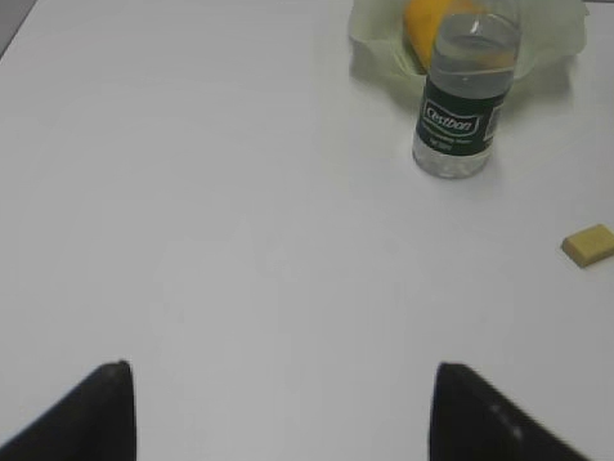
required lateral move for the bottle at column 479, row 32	Right
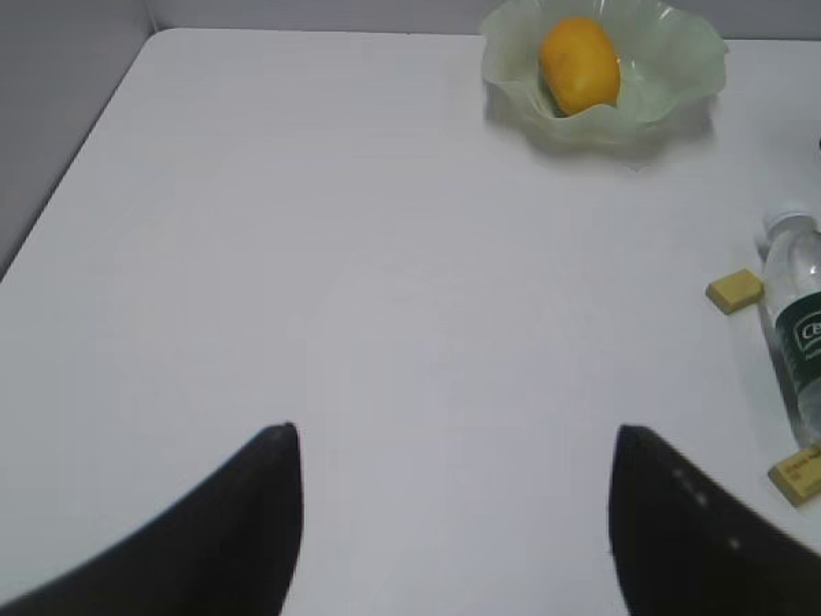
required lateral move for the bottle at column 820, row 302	Right
